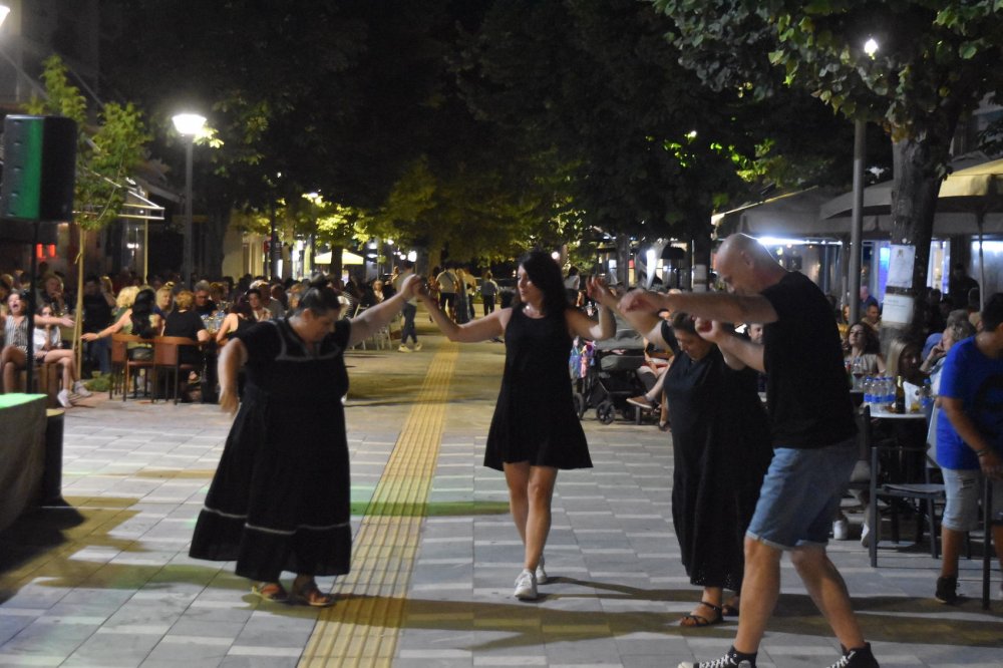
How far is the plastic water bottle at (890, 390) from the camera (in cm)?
982.0
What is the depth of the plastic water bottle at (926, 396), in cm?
975.8
